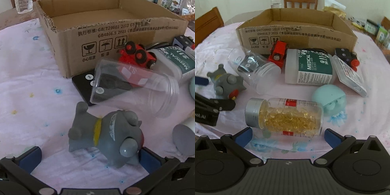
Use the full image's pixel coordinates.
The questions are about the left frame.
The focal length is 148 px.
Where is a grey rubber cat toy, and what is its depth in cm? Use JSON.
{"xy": [106, 134], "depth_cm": 12.5}
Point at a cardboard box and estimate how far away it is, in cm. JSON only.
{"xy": [111, 29], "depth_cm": 16.2}
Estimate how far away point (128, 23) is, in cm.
16.2
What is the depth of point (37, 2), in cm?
24.5
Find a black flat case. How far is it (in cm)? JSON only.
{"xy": [83, 88], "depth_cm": 18.3}
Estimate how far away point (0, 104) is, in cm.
17.6
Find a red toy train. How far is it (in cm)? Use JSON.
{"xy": [137, 56], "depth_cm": 16.9}
